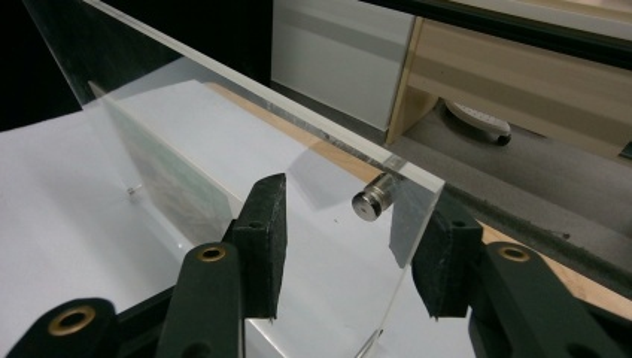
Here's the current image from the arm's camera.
Q: Compute the depth of the spot at (351, 51) in camera coordinates.
A: It's roughly 1.40 m from the lens.
Q: Compute the depth of the spot at (66, 220) in camera coordinates.
A: It's roughly 0.35 m from the lens.
Q: Compute the depth of the spot at (433, 149) in camera coordinates.
A: It's roughly 1.56 m from the lens.
Q: Compute the depth of the spot at (315, 54) in camera coordinates.
A: It's roughly 1.51 m from the lens.
Q: Compute the depth of the spot at (601, 109) in camera coordinates.
A: It's roughly 1.02 m from the lens.
Q: Compute the depth of the spot at (209, 36) in camera coordinates.
A: It's roughly 1.22 m from the lens.
Q: What distance is the spot at (614, 225) from the camera at?
A: 1.26 m or so.
